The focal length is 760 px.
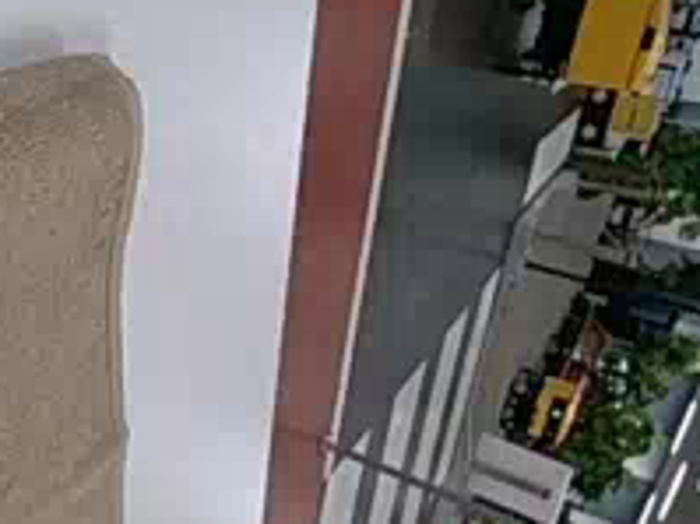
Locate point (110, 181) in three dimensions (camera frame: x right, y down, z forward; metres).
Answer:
(-0.096, -0.033, 0.299)

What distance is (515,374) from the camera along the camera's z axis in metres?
9.583

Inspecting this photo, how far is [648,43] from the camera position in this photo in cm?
449.6

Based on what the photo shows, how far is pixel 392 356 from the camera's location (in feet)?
14.512

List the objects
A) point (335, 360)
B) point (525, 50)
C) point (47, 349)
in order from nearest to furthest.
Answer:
point (47, 349) → point (335, 360) → point (525, 50)

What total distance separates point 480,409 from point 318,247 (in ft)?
17.787

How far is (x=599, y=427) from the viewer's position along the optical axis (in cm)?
1074.2

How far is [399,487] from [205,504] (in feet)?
17.566

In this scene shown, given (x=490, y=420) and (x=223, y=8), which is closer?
(x=223, y=8)

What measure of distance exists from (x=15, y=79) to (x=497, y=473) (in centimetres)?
801.6

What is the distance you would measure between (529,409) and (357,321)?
21.053 feet

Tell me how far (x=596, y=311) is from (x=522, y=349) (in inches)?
213.61

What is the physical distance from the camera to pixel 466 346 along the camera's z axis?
6412mm

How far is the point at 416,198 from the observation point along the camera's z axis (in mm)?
3975

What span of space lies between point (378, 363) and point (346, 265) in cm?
111.5

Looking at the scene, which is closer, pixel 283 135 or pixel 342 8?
pixel 283 135

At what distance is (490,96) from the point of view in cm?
481.7

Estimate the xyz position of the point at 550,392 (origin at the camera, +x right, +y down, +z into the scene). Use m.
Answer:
(2.261, 1.522, 9.286)

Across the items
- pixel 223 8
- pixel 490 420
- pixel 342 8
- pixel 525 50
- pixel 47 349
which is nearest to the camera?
pixel 47 349

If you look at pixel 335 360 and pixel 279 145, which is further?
pixel 335 360

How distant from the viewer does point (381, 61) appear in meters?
2.974

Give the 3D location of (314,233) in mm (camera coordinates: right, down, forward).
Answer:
(-138, -101, 2845)

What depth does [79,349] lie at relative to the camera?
0.317m
